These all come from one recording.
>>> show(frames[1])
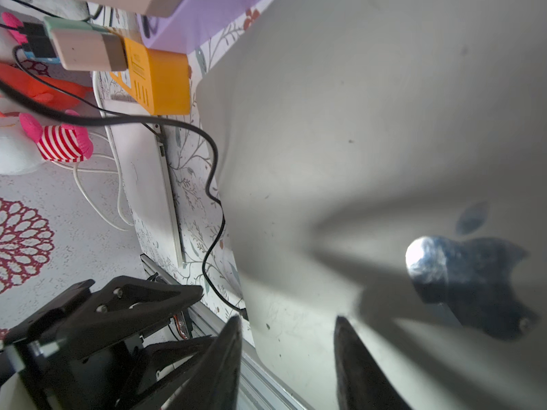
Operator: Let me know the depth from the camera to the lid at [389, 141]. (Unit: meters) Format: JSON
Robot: {"value_m": 0.073}
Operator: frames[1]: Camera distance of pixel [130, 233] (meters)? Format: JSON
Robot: {"value_m": 0.732}
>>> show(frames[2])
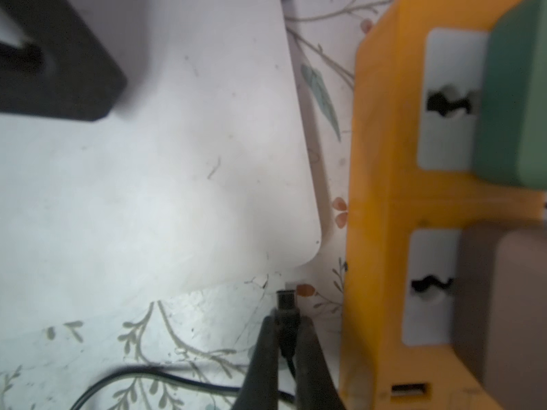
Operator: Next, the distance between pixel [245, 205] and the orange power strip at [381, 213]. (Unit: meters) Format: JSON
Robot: {"value_m": 0.043}
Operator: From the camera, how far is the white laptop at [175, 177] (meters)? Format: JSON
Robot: {"value_m": 0.077}
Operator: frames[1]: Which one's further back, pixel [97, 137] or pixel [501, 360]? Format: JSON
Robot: {"value": "pixel [97, 137]"}
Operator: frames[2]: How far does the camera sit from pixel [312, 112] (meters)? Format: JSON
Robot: {"value_m": 0.087}
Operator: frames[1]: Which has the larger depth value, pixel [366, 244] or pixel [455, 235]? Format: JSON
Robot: {"value": "pixel [366, 244]"}
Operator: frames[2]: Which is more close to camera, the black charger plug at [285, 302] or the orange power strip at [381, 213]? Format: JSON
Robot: {"value": "orange power strip"}
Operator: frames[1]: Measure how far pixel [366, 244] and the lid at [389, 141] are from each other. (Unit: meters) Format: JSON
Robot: {"value_m": 0.038}
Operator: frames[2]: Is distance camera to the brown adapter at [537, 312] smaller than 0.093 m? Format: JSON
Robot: {"value": true}
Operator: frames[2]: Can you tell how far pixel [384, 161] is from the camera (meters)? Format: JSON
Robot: {"value_m": 0.063}
